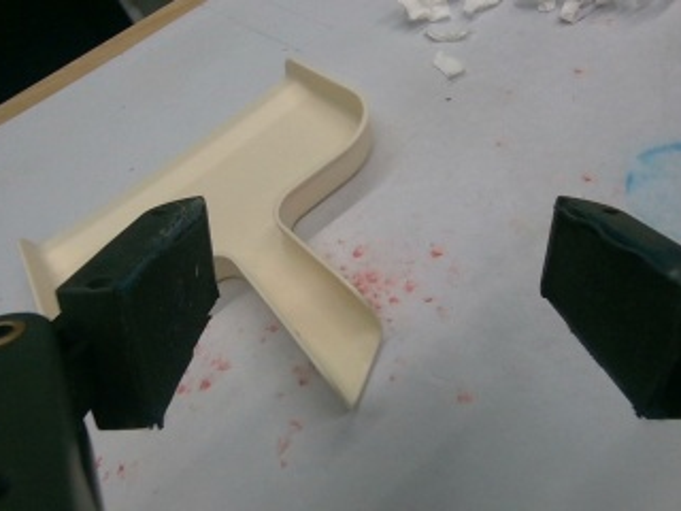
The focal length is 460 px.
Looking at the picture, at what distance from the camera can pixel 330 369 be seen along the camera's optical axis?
0.548 ft

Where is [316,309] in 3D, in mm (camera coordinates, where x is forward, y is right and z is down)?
(183, -9, 21)

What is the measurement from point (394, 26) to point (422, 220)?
163 mm

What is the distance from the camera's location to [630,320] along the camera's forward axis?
77mm

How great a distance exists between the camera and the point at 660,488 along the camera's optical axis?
0.121 metres

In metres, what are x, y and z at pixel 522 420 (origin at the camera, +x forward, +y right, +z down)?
(0.140, 0.056, 0.051)

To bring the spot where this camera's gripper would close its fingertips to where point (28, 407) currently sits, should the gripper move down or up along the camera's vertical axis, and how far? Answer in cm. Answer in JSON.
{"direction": "down", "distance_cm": 2.3}

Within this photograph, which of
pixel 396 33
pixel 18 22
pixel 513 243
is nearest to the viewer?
pixel 513 243

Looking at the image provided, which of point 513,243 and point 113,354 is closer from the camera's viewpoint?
point 113,354

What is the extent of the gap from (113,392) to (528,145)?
18.9 centimetres

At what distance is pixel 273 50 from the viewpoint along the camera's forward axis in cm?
31.6

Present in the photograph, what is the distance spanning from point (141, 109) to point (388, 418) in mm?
270

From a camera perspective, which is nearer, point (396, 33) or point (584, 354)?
point (584, 354)

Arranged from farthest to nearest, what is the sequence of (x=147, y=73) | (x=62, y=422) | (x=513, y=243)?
(x=147, y=73), (x=513, y=243), (x=62, y=422)

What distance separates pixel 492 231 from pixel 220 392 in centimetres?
12.2

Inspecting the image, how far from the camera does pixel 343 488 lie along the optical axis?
0.143m

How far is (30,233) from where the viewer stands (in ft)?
0.877

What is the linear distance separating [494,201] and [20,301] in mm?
233

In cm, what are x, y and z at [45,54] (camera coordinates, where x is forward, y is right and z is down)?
(147.5, -92.6, -63.3)

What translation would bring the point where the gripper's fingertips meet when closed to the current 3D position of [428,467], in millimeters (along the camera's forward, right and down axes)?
(32, 19, 69)

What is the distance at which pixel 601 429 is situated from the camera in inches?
5.22

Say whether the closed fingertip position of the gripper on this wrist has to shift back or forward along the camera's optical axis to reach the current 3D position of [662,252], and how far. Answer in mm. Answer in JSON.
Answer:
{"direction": "back", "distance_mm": 33}

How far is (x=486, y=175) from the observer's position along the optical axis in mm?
200

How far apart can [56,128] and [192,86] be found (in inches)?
4.17

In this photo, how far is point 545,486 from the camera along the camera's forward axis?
12.8cm

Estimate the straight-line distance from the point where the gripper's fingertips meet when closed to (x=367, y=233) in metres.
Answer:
0.092

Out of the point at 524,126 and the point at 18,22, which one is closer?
the point at 524,126
